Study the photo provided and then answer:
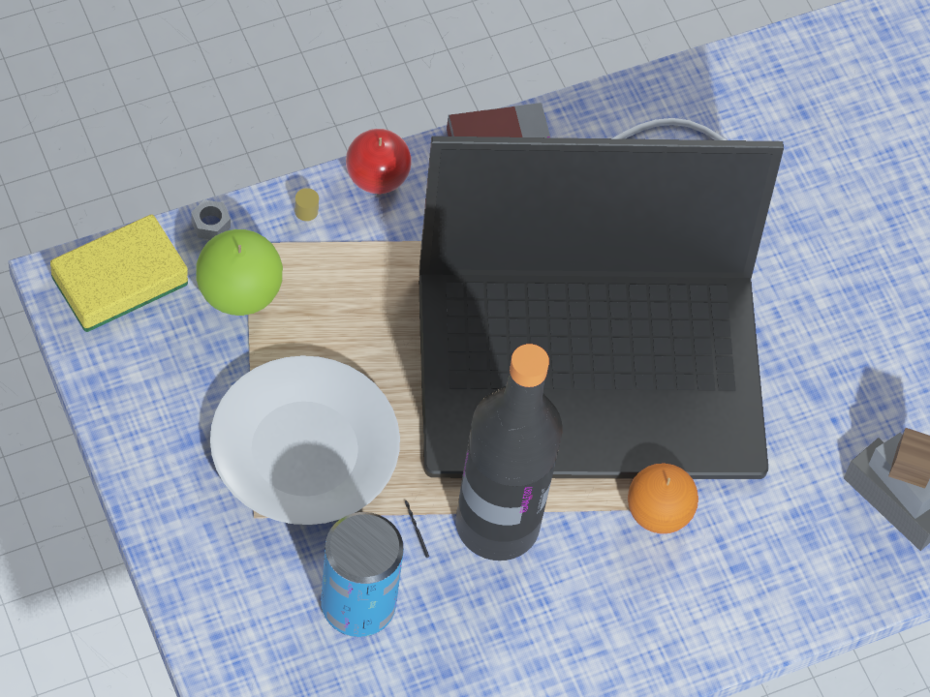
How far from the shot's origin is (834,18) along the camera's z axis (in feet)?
9.337

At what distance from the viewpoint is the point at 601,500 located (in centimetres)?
256.4

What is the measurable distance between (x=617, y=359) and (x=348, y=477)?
0.275 meters

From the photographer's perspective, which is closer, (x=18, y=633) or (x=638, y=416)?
(x=638, y=416)

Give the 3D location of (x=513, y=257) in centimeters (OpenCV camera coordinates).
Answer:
(4.5, -8.4, 263.4)

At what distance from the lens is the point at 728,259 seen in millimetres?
2651

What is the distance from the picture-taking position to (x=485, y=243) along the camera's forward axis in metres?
2.616

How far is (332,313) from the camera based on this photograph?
2.637 metres

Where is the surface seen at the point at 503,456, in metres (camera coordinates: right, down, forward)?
(0.032, 0.089, 2.361)

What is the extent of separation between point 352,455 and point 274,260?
0.628ft

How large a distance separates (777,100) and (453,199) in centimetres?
40.6

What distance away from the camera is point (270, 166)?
136.69 inches

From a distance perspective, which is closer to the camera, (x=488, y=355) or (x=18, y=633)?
(x=488, y=355)

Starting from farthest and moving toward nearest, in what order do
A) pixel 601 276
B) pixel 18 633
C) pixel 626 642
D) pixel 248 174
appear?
pixel 248 174, pixel 18 633, pixel 601 276, pixel 626 642

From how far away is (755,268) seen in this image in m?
2.698

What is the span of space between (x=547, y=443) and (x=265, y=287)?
35.7 cm

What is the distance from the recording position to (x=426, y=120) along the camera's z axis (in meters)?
3.521
